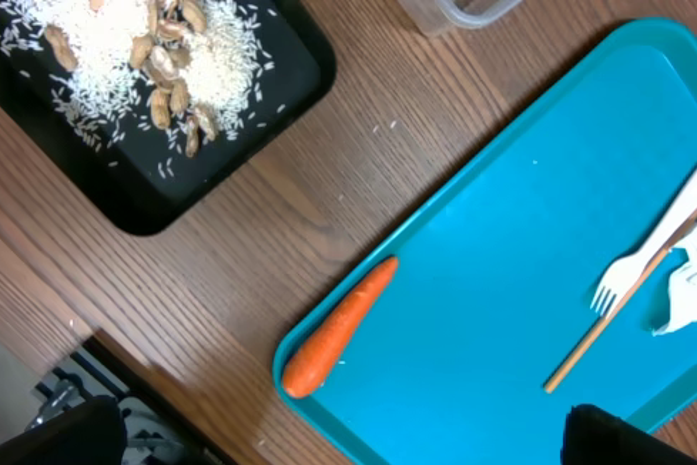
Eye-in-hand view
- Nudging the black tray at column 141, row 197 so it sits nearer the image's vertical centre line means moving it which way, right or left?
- Right.
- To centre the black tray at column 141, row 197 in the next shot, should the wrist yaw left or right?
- Left.
